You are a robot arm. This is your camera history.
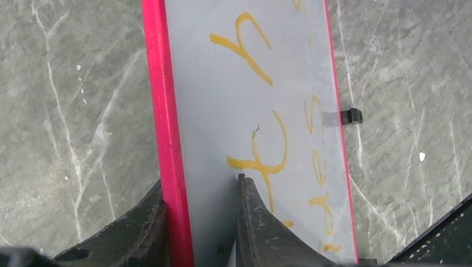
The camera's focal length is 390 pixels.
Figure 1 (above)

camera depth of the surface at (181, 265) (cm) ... 10.5
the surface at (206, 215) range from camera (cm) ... 11.7
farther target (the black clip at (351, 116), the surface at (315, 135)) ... black clip at (351, 116)
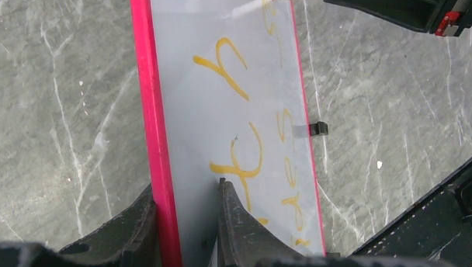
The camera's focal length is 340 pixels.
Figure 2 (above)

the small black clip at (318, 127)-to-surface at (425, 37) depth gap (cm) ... 9.2
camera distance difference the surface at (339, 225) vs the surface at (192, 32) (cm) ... 27.2
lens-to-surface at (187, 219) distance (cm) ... 11.2
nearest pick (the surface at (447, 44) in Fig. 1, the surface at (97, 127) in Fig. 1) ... surface at (97, 127) in Fig. 1
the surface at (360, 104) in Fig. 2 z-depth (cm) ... 44.0
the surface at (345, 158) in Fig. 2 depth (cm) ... 42.5
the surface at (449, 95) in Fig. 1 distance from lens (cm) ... 45.1
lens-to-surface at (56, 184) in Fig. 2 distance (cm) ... 30.3
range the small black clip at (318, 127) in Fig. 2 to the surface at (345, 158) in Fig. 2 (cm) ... 6.1
